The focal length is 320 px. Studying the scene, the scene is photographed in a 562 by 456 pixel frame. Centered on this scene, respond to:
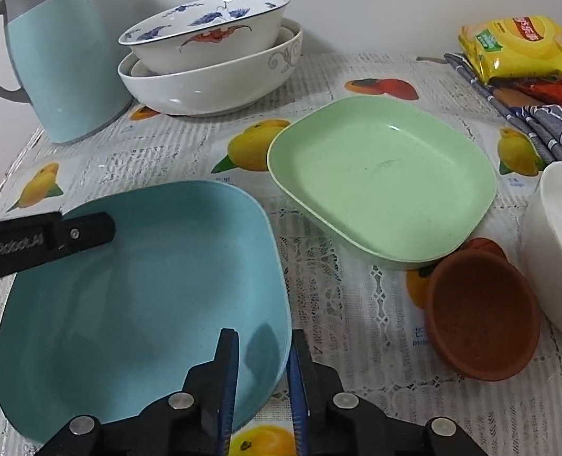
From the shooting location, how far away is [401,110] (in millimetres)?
240

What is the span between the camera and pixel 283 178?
0.690 ft

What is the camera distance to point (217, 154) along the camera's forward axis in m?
0.254

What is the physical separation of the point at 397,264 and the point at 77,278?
180 mm

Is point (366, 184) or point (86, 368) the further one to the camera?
point (366, 184)

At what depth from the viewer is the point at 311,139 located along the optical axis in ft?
0.790

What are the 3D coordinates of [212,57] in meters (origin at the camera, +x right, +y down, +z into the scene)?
(-0.056, -0.148, 0.247)

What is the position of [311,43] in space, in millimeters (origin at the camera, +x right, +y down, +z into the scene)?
(46, -260, 400)

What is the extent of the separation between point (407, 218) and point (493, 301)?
0.268 ft

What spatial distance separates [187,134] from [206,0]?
206mm

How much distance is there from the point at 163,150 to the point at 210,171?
0.229ft

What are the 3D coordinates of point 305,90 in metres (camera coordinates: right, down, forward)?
(0.027, -0.147, 0.324)

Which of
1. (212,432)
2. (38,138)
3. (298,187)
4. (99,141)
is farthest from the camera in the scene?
(38,138)

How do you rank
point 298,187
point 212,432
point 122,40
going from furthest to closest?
point 122,40 → point 298,187 → point 212,432

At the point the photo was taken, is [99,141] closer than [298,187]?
No

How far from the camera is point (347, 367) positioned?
15.0 cm

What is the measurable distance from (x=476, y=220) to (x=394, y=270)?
6.3 cm

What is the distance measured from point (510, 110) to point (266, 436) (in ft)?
1.283

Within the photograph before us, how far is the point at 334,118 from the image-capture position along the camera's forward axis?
24.6 cm

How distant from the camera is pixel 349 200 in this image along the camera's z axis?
0.218m

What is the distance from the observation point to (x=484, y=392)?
0.132 m

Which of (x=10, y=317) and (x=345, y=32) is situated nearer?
(x=10, y=317)

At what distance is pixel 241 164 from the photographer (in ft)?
0.802
